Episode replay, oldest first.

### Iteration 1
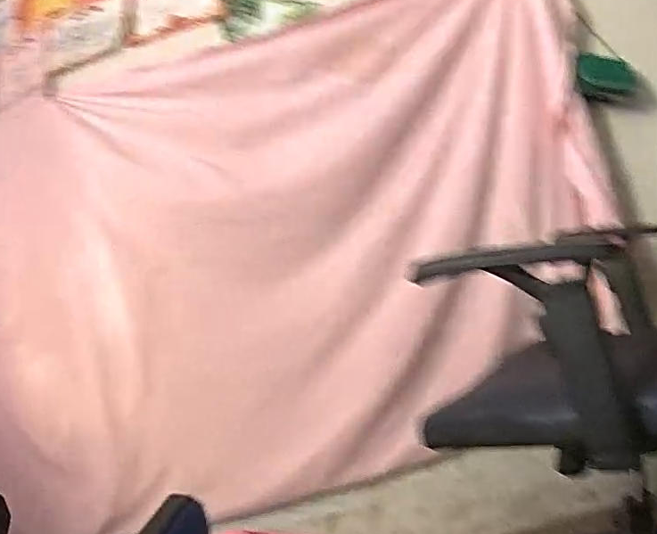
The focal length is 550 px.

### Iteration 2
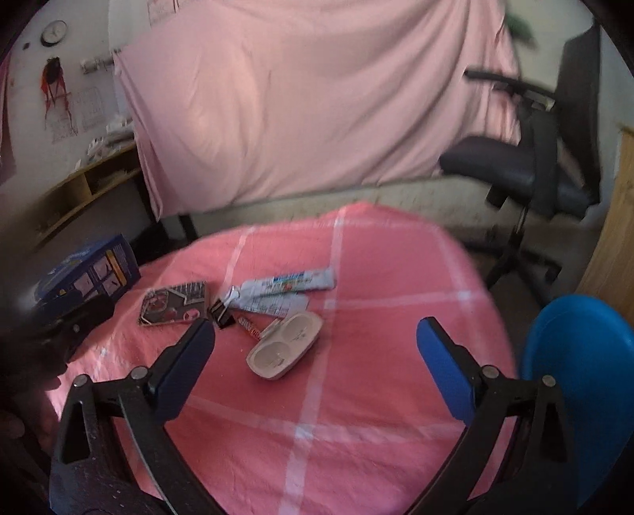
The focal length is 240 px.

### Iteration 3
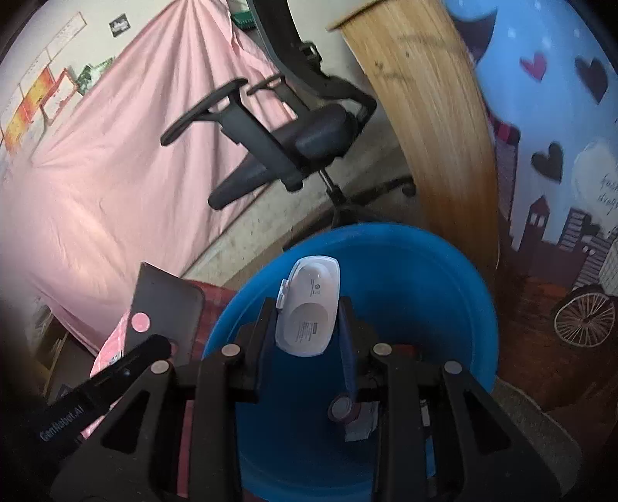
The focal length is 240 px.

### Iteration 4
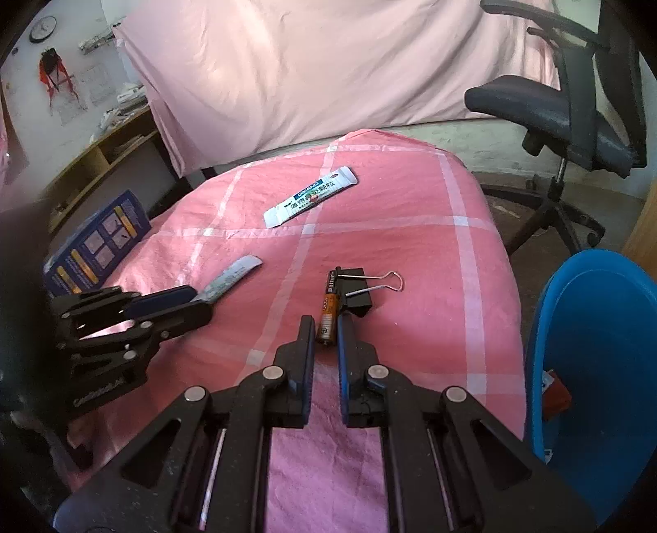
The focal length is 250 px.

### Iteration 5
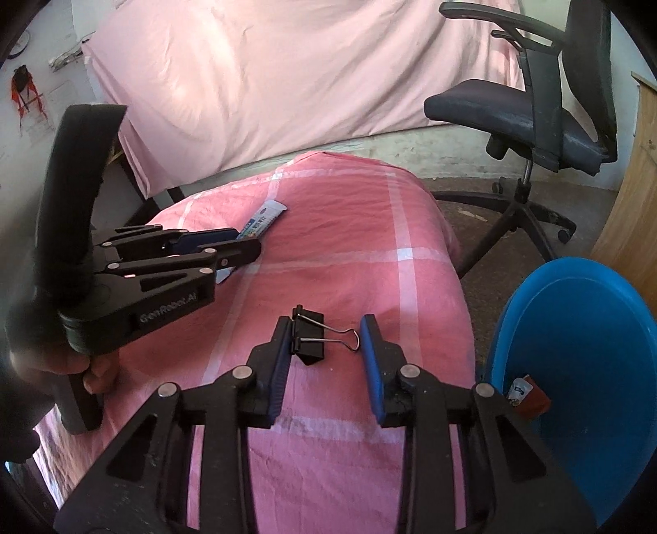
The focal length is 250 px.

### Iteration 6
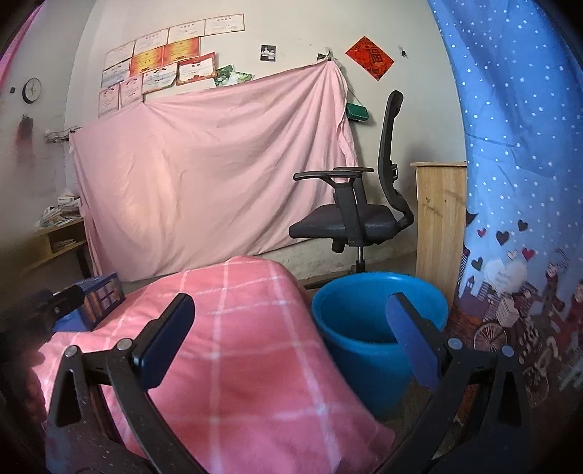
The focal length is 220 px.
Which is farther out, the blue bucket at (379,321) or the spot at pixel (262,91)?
spot at pixel (262,91)
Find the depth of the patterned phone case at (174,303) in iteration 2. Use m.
0.195
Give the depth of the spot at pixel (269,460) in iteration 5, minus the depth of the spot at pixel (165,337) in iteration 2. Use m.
-0.091
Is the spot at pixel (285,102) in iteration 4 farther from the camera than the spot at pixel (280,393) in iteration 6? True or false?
true
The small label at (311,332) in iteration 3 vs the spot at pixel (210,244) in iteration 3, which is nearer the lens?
small label at (311,332) in iteration 3
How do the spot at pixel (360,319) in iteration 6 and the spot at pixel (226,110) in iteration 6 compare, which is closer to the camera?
spot at pixel (360,319) in iteration 6
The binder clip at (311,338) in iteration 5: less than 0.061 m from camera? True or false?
false
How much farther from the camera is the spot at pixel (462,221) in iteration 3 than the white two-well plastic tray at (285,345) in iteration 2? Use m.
0.363
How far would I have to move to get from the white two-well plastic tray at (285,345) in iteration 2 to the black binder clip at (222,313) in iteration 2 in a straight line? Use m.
0.069
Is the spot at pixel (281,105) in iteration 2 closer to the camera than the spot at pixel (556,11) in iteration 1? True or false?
true
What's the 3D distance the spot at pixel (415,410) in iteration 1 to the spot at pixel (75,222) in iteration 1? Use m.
0.937
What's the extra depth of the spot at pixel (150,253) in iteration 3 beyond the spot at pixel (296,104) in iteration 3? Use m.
0.209
